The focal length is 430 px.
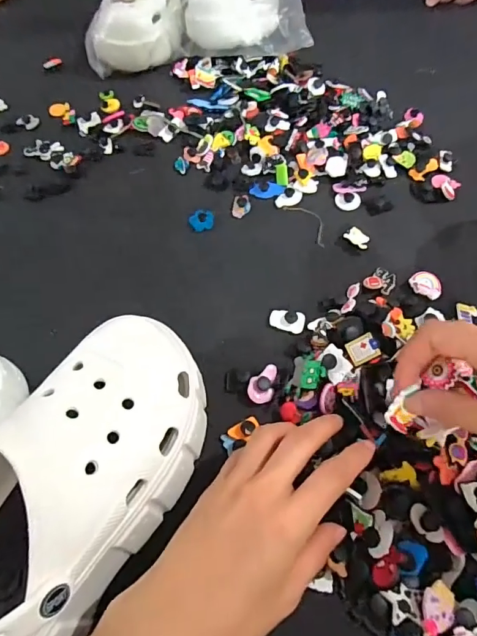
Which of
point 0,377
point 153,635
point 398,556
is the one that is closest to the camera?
point 153,635

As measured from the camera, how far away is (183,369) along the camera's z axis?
307 mm

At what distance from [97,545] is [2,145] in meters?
0.48

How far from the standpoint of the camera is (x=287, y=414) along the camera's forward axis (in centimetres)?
33.8

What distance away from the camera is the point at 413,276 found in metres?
0.39

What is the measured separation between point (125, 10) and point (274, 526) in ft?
2.00

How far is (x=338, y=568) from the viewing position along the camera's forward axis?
0.944 ft

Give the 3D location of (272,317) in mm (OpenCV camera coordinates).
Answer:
(31, -1, 388)

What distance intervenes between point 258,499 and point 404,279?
0.25 metres

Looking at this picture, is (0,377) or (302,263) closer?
(0,377)

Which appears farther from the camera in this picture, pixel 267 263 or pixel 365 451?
pixel 267 263

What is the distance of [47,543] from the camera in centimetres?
23.4

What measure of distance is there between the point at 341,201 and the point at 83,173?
296 mm

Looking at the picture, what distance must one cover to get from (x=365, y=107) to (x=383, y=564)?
1.561 ft

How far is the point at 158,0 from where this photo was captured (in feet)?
1.79

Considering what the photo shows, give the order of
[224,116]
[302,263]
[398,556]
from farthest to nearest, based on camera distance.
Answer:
[224,116] → [302,263] → [398,556]

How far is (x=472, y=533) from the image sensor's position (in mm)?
282

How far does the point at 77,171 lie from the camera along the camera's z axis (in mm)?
492

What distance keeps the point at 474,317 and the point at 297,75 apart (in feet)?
1.27

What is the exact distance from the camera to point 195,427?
0.31m

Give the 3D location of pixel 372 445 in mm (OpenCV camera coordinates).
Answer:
(90, 85, 292)

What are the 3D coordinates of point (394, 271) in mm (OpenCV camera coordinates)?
(148, -45, 401)

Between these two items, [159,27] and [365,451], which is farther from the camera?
[159,27]
